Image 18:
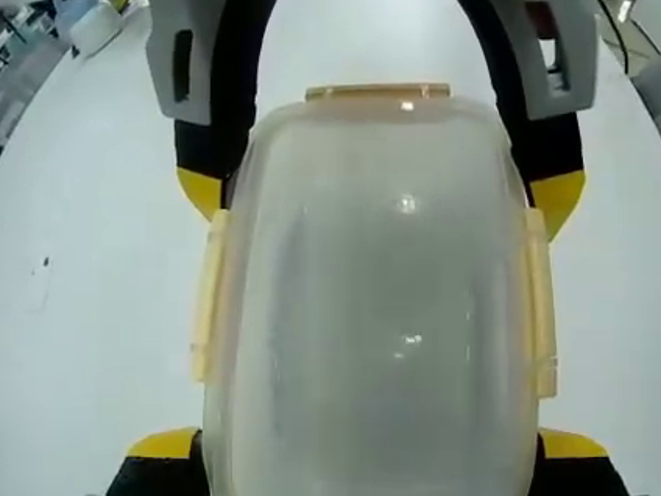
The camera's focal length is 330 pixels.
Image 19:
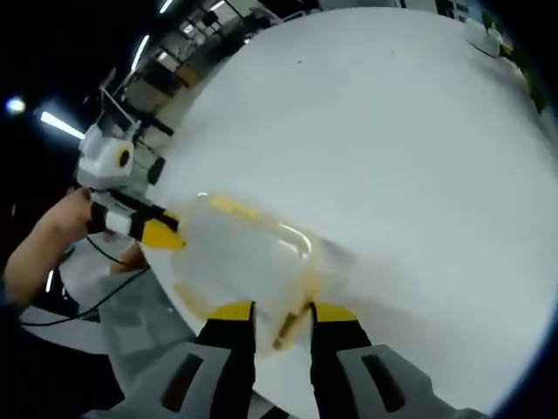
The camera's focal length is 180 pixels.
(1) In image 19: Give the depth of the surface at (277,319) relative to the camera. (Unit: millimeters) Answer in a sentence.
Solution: I'd estimate 194 mm.
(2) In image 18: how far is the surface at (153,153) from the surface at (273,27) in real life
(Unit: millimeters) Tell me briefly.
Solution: Straight line: 183 mm.
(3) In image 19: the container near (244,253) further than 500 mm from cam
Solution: no
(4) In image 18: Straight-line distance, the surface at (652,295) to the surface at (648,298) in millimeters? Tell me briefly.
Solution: ~4 mm
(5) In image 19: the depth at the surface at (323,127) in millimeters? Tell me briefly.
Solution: Close to 238 mm.
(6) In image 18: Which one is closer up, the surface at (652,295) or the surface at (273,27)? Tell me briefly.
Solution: The surface at (652,295).
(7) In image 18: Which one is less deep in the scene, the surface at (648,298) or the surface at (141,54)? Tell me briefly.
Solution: The surface at (648,298), it seems.
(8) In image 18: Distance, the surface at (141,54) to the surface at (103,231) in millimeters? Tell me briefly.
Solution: ~320 mm
